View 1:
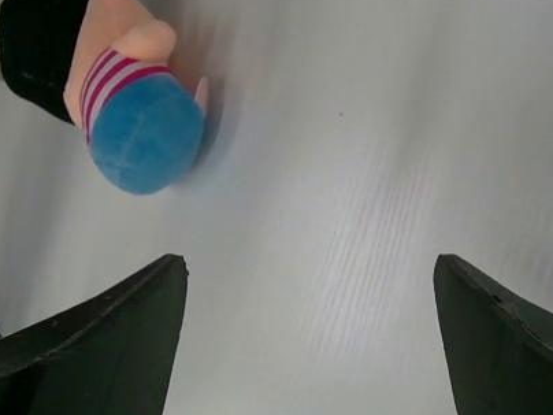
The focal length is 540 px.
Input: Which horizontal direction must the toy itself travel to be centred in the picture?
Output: Right
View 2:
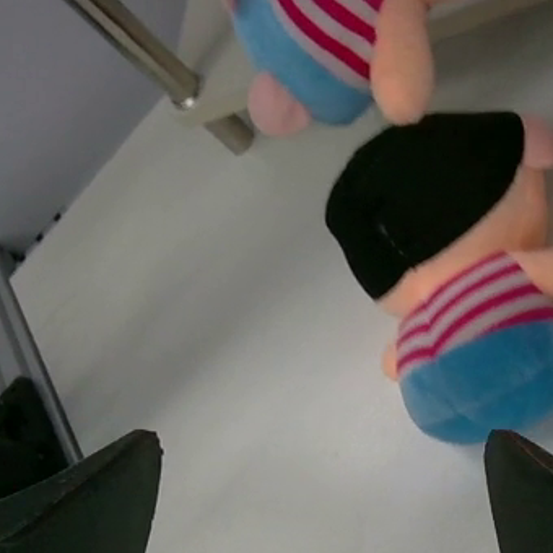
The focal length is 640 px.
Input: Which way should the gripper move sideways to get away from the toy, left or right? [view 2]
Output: Left
